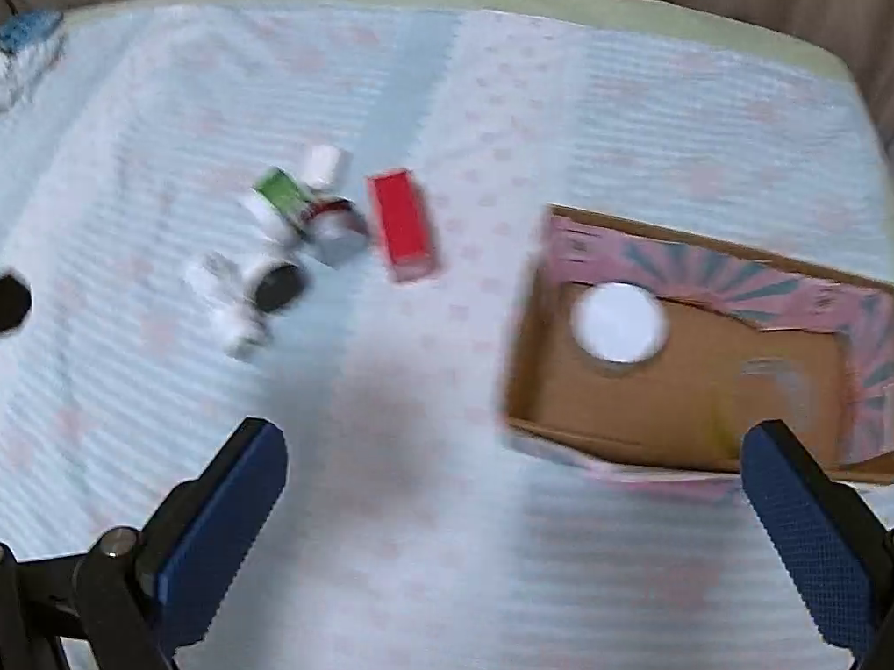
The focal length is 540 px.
Input: If the white-lidded jar were dragged vertically to the bottom of the photo, would the bottom-right quarter contain it?
Output: Yes
Input: Would the white-lidded jar be on the left or right hand side of a person looking over the camera's shoulder?
Output: Right
